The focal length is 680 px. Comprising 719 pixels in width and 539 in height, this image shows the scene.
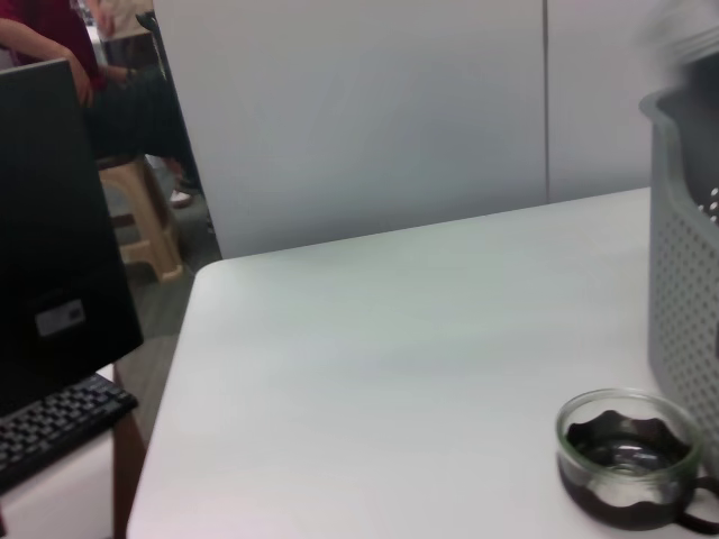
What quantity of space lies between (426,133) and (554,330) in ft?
0.953

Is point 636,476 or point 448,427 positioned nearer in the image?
point 636,476

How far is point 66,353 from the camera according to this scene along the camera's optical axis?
0.770 metres

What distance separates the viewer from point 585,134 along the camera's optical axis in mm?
752

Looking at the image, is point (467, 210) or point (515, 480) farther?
point (467, 210)

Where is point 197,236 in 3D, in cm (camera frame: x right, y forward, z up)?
(-64.5, 259.9, 14.3)

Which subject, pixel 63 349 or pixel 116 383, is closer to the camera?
pixel 63 349

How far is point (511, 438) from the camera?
1.479ft

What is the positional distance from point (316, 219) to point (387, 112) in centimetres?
14.7

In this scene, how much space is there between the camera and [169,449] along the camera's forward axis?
0.492 meters

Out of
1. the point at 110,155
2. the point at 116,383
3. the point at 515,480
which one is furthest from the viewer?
the point at 110,155

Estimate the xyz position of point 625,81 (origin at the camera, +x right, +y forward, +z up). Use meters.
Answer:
(0.272, 0.722, 0.202)

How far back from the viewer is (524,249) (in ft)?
2.231

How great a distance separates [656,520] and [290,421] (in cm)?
25.0

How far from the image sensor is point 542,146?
2.486 feet

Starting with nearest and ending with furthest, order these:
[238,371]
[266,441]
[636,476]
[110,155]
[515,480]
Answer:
[636,476] → [515,480] → [266,441] → [238,371] → [110,155]

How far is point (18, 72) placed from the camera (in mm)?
628

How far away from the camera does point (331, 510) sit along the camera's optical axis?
418 millimetres

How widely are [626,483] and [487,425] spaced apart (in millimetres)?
124

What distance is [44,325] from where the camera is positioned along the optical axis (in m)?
0.739

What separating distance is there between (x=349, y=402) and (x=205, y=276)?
0.287 meters

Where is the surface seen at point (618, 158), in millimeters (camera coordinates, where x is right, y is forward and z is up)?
(282, 769, 129)

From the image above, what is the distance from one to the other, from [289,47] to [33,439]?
0.545 meters
